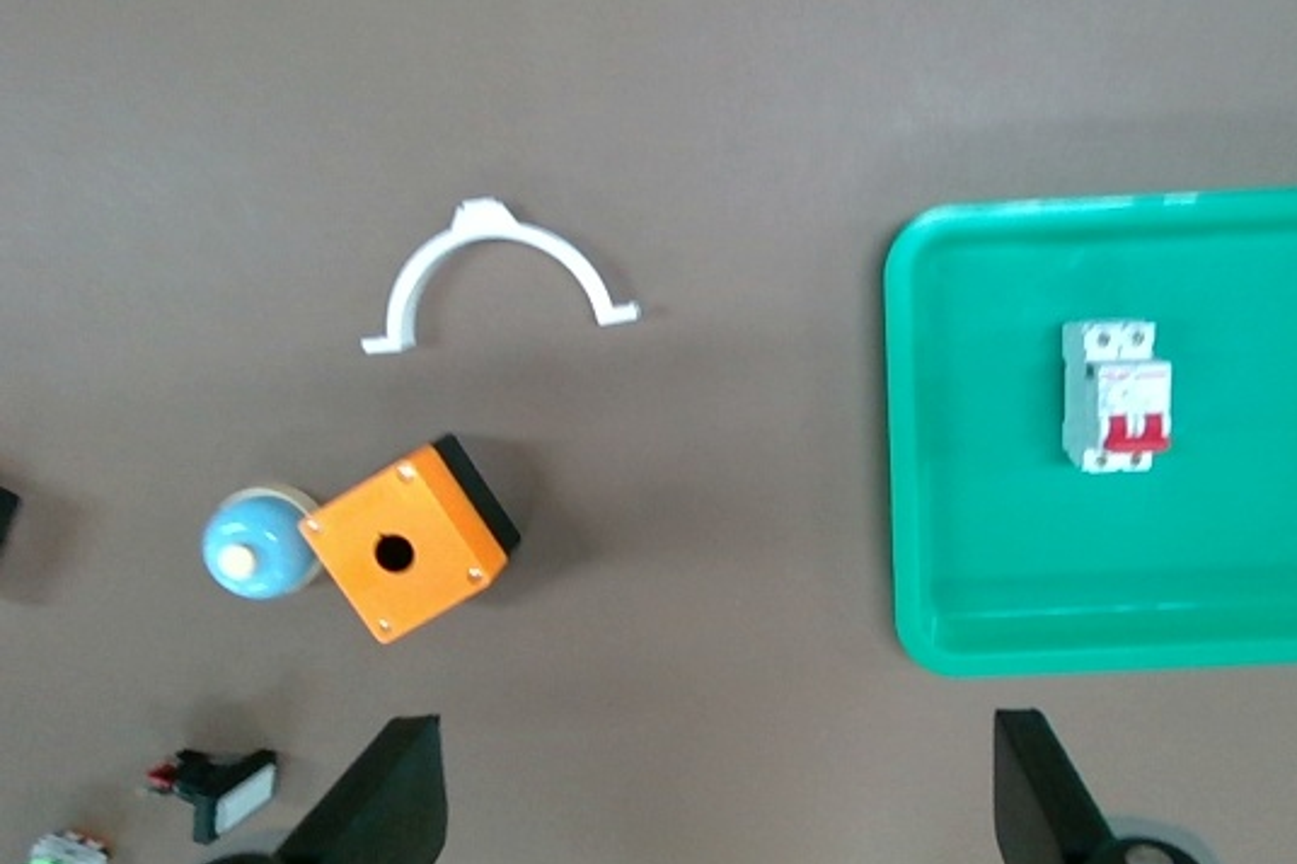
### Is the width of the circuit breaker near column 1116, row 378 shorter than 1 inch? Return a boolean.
false

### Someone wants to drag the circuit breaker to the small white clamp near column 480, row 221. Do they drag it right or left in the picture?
left

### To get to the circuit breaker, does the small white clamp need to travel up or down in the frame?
down

